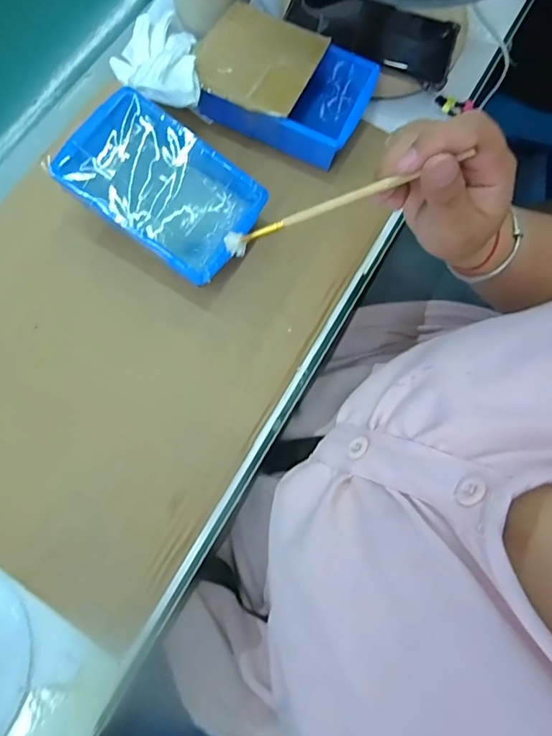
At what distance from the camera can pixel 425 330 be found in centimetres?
49.4

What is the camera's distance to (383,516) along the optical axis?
0.267 m

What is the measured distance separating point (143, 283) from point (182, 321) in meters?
0.048

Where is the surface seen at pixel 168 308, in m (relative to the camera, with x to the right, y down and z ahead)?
(-0.092, -0.055, 0.410)

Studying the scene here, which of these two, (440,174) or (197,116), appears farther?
(197,116)

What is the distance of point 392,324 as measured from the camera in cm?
50.2

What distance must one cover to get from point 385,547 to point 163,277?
10.64 inches

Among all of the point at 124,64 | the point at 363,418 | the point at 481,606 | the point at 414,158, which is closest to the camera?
the point at 481,606

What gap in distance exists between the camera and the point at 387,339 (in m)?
0.501

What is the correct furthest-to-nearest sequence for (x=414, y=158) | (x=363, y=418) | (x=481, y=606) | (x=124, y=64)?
(x=124, y=64), (x=363, y=418), (x=414, y=158), (x=481, y=606)

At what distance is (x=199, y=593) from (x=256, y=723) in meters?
0.104

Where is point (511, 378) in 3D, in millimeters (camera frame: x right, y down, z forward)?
(122, 1, 266)

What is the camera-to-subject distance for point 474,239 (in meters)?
0.277

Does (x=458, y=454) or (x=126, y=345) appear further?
(x=126, y=345)

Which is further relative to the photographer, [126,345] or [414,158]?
[126,345]

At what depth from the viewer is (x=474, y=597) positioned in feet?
0.721

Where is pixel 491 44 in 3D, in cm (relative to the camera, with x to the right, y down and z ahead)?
(22.7, -34.3, 47.1)

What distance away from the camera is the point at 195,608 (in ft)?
1.585

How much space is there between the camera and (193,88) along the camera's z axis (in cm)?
36.9

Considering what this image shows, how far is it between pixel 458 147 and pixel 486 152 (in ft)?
0.057

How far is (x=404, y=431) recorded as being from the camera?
281 mm

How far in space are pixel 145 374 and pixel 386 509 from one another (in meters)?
0.225

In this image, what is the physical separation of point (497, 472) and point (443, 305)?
0.284 metres
